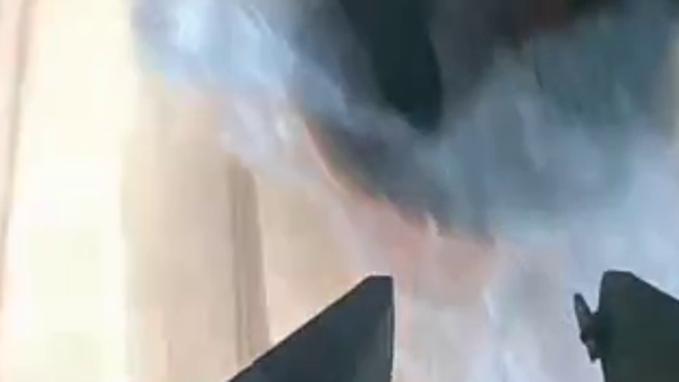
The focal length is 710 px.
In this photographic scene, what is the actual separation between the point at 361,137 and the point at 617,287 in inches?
6.25

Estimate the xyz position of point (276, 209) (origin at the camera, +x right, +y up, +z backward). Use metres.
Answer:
(-0.020, -0.006, -0.242)

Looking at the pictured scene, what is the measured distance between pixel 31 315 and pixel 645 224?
0.204 meters

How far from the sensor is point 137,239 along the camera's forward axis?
242 mm

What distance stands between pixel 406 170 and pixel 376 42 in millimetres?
73

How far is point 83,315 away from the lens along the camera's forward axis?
0.772 feet

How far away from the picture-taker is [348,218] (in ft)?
0.787

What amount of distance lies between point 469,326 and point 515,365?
19 millimetres

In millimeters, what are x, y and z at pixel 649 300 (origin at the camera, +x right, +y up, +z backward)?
(41, -15, -89)

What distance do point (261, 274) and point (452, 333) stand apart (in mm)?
65

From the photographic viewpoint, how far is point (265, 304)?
233mm

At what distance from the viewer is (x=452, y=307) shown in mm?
229

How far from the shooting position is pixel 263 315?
0.761 feet

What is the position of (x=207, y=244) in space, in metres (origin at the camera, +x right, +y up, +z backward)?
(-0.043, -0.018, -0.240)

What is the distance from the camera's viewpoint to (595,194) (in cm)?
23.7

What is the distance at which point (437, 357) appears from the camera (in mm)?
224

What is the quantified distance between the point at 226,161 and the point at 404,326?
8.3cm

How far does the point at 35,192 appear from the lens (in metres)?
0.248
